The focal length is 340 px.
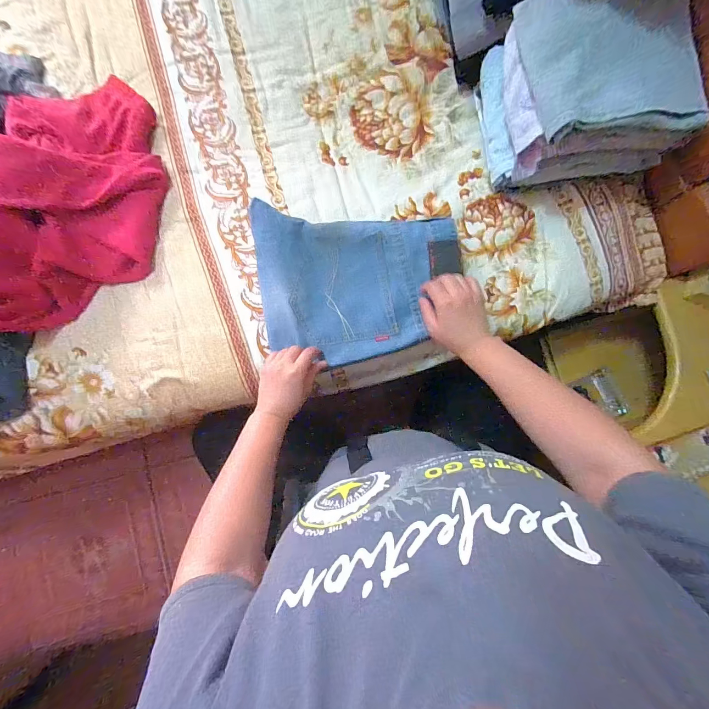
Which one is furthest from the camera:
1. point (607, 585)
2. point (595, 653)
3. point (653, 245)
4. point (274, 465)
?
point (653, 245)

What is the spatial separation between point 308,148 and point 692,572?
70.6 cm

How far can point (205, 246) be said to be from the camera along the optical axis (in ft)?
1.881

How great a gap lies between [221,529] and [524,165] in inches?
25.07

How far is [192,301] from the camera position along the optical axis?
0.566 meters

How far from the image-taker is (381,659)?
0.193m

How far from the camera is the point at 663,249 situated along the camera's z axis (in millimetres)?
589

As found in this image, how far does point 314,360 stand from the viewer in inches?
20.79

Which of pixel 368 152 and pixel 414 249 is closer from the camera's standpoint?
pixel 414 249

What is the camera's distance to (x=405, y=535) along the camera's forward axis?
0.828 feet

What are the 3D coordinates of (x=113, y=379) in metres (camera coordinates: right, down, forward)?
(-0.383, 0.040, 0.549)

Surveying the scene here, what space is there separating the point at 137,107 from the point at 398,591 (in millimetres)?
795

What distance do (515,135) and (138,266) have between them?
2.027ft

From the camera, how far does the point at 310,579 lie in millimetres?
237

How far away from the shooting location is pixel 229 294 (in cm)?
56.2

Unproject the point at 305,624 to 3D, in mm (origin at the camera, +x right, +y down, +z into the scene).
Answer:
(-31, 171, 215)

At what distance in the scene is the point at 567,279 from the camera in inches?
22.62

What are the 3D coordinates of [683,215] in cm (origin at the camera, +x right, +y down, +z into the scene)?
(56.1, -23.7, 58.0)

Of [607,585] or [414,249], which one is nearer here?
[607,585]

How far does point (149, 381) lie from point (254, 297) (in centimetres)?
21.3

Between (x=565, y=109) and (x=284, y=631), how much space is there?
627 millimetres

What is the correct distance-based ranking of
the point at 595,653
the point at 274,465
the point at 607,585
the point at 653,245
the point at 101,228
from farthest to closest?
the point at 653,245 → the point at 101,228 → the point at 274,465 → the point at 607,585 → the point at 595,653
